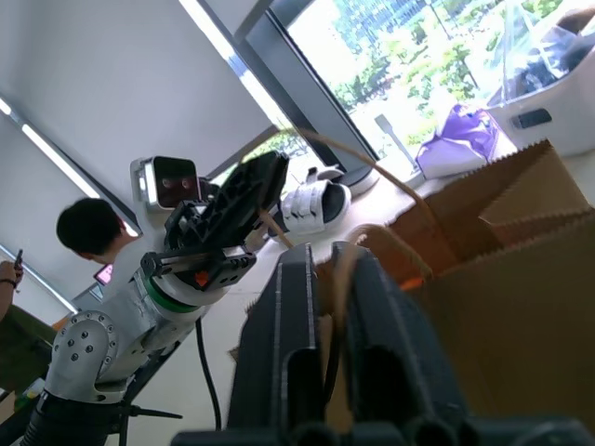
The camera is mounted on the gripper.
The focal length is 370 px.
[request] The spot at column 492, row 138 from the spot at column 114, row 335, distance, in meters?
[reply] Somewhere around 0.538 meters.
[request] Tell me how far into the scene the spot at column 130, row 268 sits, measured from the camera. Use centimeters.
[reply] Around 28.1 centimeters.
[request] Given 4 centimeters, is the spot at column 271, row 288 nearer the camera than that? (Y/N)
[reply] N.
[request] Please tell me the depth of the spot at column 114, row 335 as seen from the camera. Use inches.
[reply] 10.5 inches, roughly.
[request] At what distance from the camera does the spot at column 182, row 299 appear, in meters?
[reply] About 0.258 meters from the camera.
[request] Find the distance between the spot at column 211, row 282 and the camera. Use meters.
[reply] Looks like 0.245 meters.
